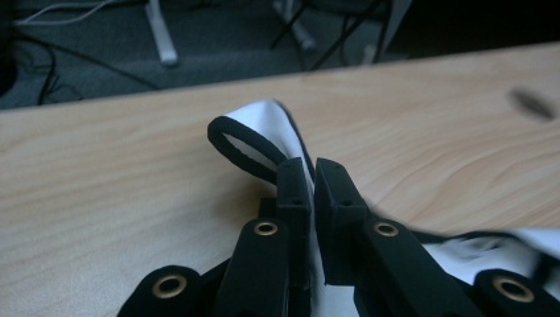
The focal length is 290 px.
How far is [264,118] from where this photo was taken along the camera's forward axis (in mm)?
134

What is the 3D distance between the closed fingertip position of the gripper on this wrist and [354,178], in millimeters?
83

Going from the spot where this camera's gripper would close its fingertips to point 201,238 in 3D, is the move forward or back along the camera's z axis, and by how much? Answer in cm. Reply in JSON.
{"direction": "forward", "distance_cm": 3.1}

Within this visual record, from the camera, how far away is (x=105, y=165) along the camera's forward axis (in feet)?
0.520

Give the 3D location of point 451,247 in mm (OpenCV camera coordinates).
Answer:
(100, 52, 167)

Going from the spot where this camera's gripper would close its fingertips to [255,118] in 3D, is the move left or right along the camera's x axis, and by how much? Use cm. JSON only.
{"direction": "left", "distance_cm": 2.1}

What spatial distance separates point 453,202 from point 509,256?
41 millimetres

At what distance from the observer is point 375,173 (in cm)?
19.3

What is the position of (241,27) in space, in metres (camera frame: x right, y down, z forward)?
(-0.219, -0.740, 1.603)

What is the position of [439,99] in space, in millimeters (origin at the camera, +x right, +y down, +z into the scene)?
(147, -55, 263)

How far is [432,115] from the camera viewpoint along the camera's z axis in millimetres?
246

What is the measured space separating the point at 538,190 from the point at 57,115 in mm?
335

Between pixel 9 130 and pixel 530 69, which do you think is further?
pixel 530 69

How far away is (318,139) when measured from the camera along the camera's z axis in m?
0.203

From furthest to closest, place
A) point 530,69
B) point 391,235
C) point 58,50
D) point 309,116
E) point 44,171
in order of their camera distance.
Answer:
point 58,50 > point 530,69 > point 309,116 > point 44,171 > point 391,235

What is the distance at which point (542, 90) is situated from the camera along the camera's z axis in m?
0.312

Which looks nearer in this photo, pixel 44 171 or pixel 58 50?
pixel 44 171

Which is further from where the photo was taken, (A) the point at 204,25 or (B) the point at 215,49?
(A) the point at 204,25

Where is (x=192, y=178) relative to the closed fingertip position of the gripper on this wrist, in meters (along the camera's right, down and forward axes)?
(-0.060, 0.004, 0.051)

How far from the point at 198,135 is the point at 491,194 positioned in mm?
207

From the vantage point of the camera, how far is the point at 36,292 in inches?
4.64

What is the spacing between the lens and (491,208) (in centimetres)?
19.4

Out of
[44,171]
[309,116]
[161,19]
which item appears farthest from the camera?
[161,19]

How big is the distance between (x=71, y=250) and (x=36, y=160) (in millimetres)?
59

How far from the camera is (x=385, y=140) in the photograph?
21.5 centimetres

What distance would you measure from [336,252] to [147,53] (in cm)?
149.1

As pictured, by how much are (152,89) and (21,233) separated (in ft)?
3.887
